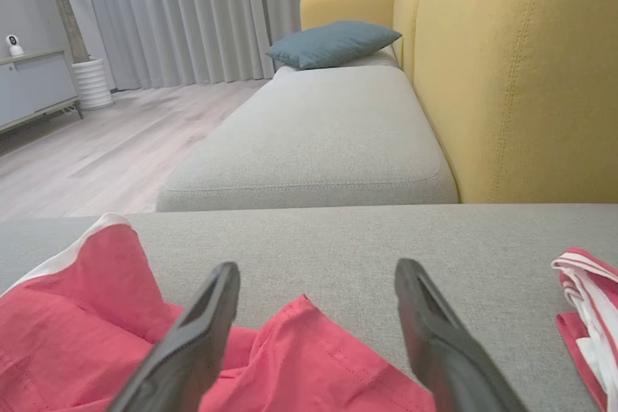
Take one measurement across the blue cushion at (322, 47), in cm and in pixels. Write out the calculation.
Physical size ≈ 51.2 cm
Opposite edges: (276, 60), (389, 29)
Size in the image = √((389 − 276)² + (60 − 29)²) = 117 px
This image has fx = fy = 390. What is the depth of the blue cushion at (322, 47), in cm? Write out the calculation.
Depth = focal length × physical size / size in the image = 390 × 51.2 / 117 = 170.7 cm
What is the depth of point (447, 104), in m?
0.787
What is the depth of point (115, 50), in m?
3.690
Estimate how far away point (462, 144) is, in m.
0.662
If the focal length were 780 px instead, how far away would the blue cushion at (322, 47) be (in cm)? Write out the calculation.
Depth = focal length × physical size / size in the image = 780 × 51.2 / 117 = 341.3 cm
